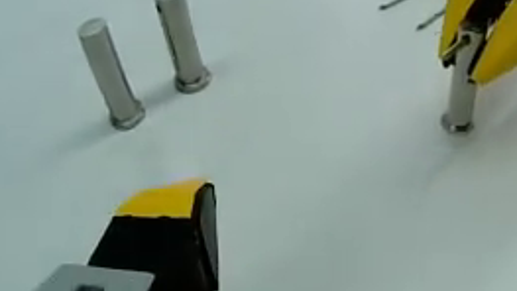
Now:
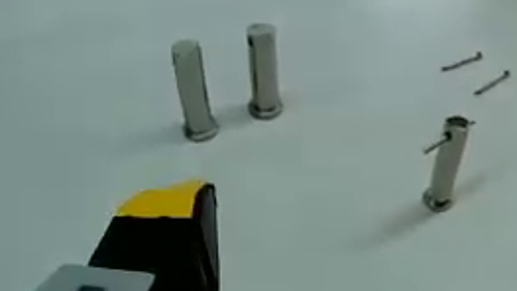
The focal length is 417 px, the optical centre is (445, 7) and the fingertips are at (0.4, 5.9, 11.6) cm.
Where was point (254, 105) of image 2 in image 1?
[179, 78]
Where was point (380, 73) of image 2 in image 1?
[313, 22]
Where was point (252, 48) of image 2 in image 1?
[162, 15]
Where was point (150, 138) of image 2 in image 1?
[82, 135]
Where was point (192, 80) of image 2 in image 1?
[106, 63]
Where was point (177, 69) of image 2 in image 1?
[89, 54]
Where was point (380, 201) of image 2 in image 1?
[327, 157]
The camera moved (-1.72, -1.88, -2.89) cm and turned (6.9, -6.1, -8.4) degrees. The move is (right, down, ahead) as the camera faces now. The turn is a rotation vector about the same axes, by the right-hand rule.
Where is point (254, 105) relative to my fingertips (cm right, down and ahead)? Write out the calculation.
Same point in image 1: (179, 78)
Lens distortion: too large to triangulate
Depth by eye ≈ 26.6 cm
Right of the camera ≈ -13.4 cm
Down from the camera ≈ 6.9 cm
Offset = (right, down, depth) - fingertips = (-13.4, 6.9, 26.6) - (0.4, 5.9, 11.6) = (-13.8, 1.0, 15.0) cm
Between the fingers? no
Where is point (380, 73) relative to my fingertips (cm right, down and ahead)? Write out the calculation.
Same point in image 1: (313, 22)
Lens distortion: too large to triangulate
Depth by eye ≈ 34.9 cm
Right of the camera = (x - centre x) * depth / focal length = (380 - 445) * 34.9 / 417 = -5.4 cm
Down from the camera = (y - centre y) * depth / focal length = (73 - 7) * 34.9 / 417 = 5.5 cm
Offset = (right, down, depth) - fingertips = (-5.4, 5.5, 34.9) - (0.4, 5.9, 11.6) = (-5.8, -0.4, 23.3) cm
Between the fingers? no
